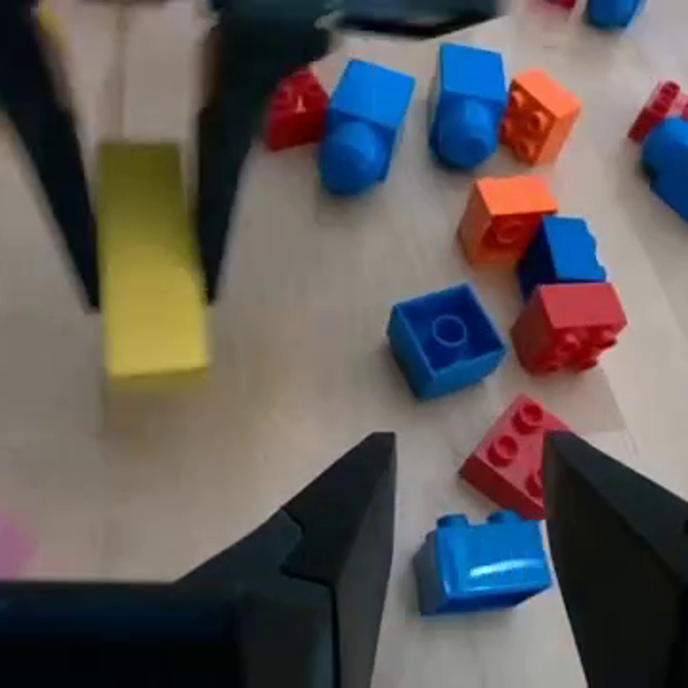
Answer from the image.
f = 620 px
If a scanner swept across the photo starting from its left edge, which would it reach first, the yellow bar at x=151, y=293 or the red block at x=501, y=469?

the yellow bar

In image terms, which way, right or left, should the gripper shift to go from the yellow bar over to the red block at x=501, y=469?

right

